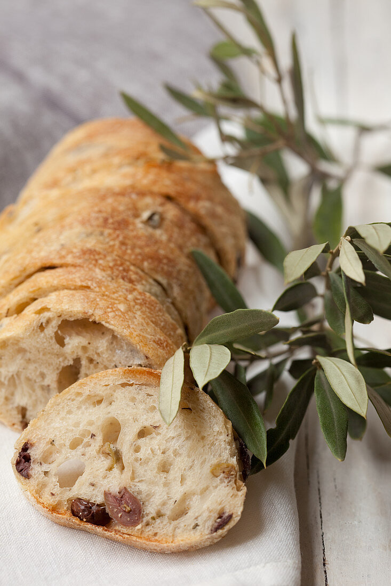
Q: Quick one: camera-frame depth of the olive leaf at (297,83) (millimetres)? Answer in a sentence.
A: The camera is separated from the olive leaf at (297,83) by 503 mm.
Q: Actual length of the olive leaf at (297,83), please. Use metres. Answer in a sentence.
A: The span of the olive leaf at (297,83) along its longest direction is 0.055 m.
